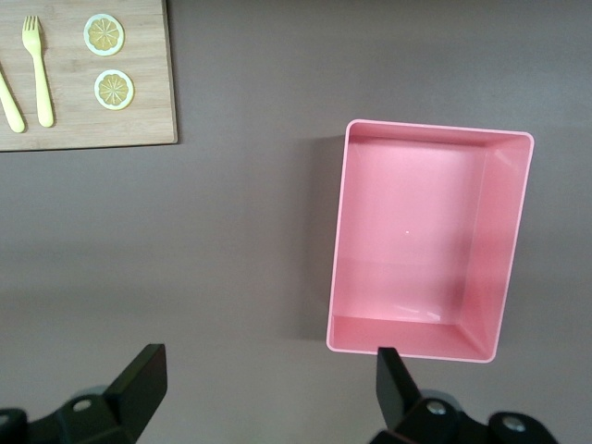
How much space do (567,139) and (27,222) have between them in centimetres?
88.4

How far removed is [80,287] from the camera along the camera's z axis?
614mm

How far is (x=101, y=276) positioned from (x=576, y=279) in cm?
79.7

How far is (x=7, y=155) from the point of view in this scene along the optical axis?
58.1cm

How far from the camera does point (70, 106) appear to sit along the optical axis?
55.6cm

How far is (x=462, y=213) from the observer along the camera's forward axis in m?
0.573

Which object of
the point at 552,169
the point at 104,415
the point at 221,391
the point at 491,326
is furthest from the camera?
the point at 221,391

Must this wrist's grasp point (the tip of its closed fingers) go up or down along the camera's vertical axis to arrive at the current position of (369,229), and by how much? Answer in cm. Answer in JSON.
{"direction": "up", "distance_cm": 4.9}

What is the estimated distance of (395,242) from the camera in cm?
58.4

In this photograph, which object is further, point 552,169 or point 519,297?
point 519,297

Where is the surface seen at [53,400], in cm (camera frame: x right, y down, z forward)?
(-45.0, 32.6, 65.1)

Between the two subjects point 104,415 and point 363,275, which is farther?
point 363,275

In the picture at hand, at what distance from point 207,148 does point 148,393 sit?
1.579ft

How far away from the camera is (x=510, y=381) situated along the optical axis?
2.025ft

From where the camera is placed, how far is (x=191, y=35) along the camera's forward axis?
1.776ft

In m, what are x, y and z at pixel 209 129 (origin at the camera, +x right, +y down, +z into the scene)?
(-0.140, -0.149, 0.564)

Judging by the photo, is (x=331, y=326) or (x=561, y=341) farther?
(x=561, y=341)

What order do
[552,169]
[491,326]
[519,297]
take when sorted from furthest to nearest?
[519,297], [552,169], [491,326]

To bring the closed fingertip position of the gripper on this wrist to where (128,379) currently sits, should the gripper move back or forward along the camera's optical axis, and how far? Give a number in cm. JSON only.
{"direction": "back", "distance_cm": 4.4}

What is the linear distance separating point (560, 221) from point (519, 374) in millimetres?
271

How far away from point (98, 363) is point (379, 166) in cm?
59.9

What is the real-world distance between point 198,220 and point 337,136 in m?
0.262

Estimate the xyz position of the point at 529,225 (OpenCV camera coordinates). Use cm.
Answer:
(37.3, 0.3, 57.2)

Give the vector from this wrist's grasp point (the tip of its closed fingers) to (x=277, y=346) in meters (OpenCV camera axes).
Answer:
(-0.024, 0.153, 0.456)

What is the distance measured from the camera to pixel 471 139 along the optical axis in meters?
0.517

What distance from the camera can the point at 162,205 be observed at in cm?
58.6

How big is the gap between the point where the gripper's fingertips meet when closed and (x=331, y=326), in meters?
0.368
